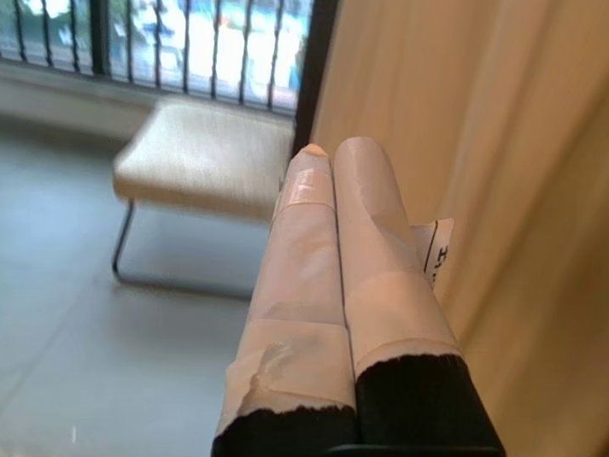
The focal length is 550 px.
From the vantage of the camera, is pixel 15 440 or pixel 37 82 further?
pixel 37 82

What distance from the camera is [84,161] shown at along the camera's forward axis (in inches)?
93.61

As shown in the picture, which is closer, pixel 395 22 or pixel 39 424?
pixel 395 22

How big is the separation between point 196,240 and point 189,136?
402 mm

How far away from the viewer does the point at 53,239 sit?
77.06 inches

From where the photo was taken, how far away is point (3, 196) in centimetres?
211.0

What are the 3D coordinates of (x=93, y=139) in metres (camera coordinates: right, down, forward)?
(-0.975, -0.411, 2.493)

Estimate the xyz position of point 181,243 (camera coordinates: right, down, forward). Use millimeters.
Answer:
(-455, 53, 2030)

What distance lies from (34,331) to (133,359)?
1.042 ft

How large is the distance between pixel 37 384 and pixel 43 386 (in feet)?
0.06

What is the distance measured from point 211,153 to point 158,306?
52.9 centimetres

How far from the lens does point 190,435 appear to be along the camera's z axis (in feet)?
4.73

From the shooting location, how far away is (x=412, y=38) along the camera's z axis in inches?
13.08

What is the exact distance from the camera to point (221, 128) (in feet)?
6.45

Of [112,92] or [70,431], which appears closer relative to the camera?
[70,431]

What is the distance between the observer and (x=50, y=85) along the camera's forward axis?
2359mm

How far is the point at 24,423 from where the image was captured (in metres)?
1.39
